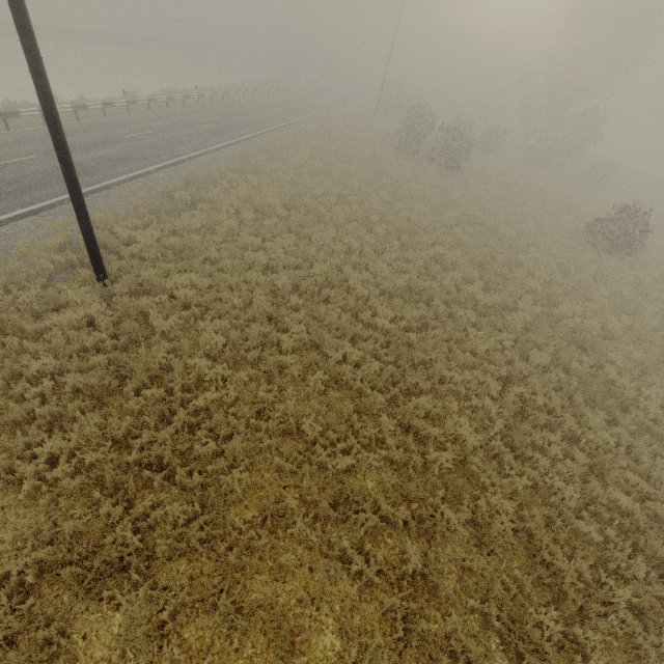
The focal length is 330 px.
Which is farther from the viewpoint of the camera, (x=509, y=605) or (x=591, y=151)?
(x=591, y=151)

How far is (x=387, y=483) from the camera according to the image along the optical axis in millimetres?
6695

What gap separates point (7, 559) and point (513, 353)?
1213cm

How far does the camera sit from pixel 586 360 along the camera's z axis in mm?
10938

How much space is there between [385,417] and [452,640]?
3731 millimetres

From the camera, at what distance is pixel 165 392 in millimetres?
7535

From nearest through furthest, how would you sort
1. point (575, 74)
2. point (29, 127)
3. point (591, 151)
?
point (29, 127) → point (575, 74) → point (591, 151)

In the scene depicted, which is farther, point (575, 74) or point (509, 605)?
point (575, 74)

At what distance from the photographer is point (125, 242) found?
36.8 ft

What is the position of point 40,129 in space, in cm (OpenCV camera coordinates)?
(-1509, -1052, 1722)

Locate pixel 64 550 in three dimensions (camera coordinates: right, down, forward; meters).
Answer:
(-3.83, 3.13, 4.77)

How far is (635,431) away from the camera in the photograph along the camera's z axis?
9102 mm

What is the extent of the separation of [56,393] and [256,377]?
4.01 m

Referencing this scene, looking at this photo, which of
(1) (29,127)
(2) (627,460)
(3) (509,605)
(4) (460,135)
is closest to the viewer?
(3) (509,605)

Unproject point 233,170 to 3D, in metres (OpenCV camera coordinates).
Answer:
(-5.34, -8.79, 18.09)

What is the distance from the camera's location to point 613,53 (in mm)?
29969

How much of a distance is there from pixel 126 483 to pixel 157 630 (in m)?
2.16

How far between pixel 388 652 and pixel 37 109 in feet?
84.7

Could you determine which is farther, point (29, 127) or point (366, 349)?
point (29, 127)

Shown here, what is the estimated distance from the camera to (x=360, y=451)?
23.5 feet
